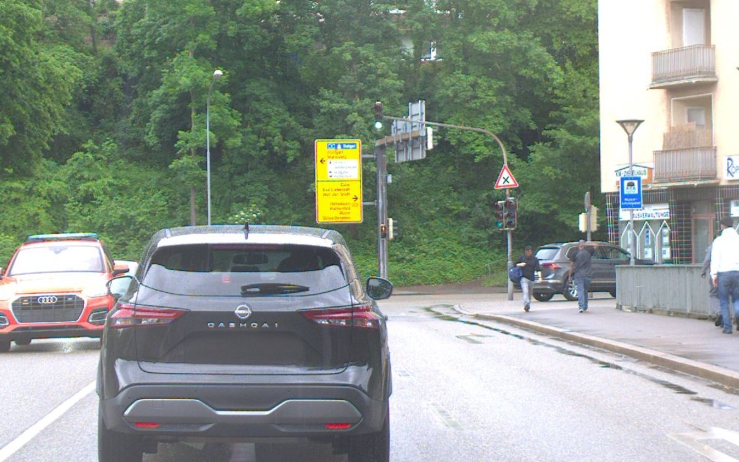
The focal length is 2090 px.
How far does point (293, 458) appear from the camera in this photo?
12147 millimetres

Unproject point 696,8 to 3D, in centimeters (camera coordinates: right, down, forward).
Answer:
(955, -646, 6140)

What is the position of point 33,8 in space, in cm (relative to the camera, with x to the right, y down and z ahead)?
(-893, -587, 5550)

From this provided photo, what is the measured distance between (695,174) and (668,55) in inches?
172

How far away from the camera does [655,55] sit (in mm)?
63148

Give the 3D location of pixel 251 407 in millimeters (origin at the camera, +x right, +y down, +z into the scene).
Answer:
(-681, 1018, 12086)

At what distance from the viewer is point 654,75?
63.4 m

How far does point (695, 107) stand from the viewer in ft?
201

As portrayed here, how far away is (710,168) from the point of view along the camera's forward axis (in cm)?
5930

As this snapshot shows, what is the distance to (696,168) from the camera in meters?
60.0

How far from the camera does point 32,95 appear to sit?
57104 millimetres

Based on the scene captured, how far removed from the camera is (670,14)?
62304mm

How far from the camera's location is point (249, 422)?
12.1 metres
